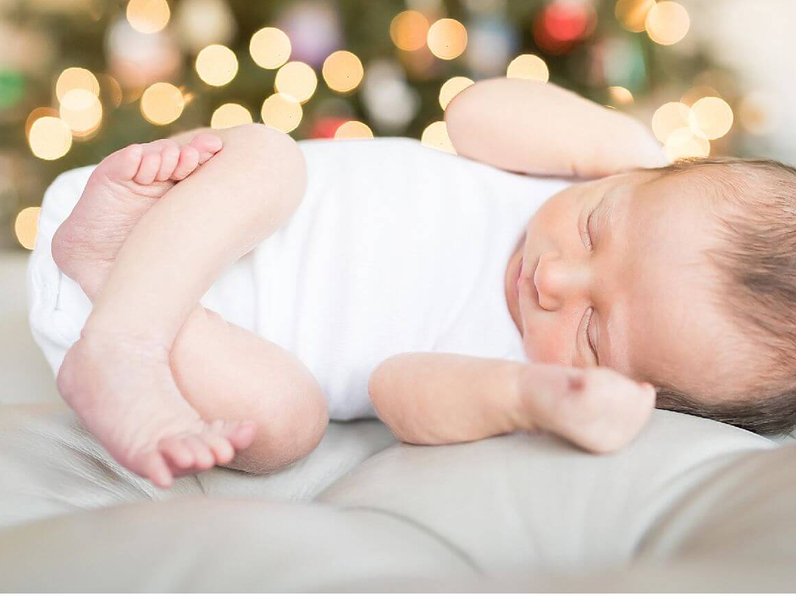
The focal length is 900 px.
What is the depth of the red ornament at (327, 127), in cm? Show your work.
Edges: (309, 136), (350, 119)
Real span ≈ 11.8 cm
Span in the image = √((350 − 309)² + (136 − 119)²) = 44 px
Distance = focal length × real span / span in the image = 900 × 11.8 / 44 = 241.4 cm
